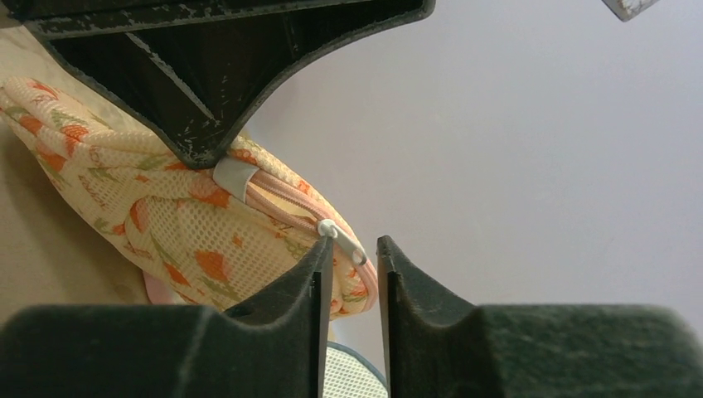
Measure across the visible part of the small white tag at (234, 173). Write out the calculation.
Physical size ≈ 1.4 cm
Edge pixels: (227, 191), (240, 161)
Size in the image = √((240 − 227)² + (191 − 161)²) = 33 px
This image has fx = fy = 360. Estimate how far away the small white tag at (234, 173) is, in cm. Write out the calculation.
Depth = focal length × physical size / size in the image = 360 × 1.4 / 33 = 15.3 cm
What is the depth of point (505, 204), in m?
0.547
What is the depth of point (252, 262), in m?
0.171
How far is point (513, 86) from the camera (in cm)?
54.3
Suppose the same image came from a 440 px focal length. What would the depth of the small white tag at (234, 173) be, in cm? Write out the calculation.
Depth = focal length × physical size / size in the image = 440 × 1.4 / 33 = 18.7 cm
